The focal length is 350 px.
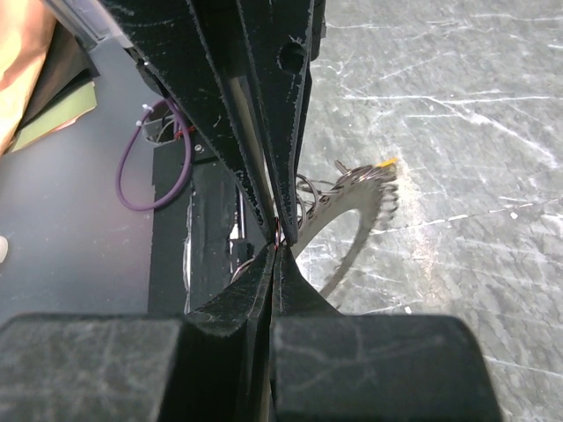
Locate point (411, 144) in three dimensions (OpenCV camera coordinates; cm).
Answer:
(14.5, -7.6, 40.5)

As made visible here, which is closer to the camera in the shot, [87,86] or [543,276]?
[543,276]

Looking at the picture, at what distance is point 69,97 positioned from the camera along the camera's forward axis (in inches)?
24.60

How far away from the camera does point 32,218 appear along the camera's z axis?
0.53 meters

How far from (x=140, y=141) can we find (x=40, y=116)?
0.26 m

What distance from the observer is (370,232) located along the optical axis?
37.3 cm

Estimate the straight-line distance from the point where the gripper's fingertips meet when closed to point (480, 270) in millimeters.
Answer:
265

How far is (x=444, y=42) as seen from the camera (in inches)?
17.85

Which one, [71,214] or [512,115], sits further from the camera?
[71,214]

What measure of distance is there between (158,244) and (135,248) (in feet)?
0.12

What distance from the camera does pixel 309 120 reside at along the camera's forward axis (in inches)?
18.11

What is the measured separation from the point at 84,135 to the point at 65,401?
644 mm

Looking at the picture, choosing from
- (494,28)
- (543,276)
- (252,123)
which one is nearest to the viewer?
(252,123)

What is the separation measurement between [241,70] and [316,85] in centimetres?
40.7

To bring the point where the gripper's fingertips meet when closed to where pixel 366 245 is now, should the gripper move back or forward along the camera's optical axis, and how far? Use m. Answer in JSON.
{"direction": "forward", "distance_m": 0.221}

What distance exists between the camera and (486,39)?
438 millimetres

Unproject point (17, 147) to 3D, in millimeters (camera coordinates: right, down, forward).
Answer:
(-480, -110, 607)

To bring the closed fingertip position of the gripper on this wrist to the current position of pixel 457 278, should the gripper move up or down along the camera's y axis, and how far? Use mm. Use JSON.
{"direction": "down", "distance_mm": 48}

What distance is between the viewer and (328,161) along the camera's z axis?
42.7 cm

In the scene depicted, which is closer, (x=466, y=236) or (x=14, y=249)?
(x=466, y=236)

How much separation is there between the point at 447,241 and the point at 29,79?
2.531 ft

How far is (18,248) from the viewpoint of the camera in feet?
1.66

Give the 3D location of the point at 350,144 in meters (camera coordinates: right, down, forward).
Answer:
(0.077, -0.080, 0.428)

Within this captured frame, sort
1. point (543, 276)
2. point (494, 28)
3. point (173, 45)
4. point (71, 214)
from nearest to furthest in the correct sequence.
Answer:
point (173, 45) < point (543, 276) < point (494, 28) < point (71, 214)

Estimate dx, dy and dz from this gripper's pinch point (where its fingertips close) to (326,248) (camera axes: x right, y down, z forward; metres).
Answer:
(0.048, 0.025, 0.232)

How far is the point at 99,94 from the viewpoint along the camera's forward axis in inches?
23.90

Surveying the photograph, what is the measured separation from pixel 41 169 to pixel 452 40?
0.65m
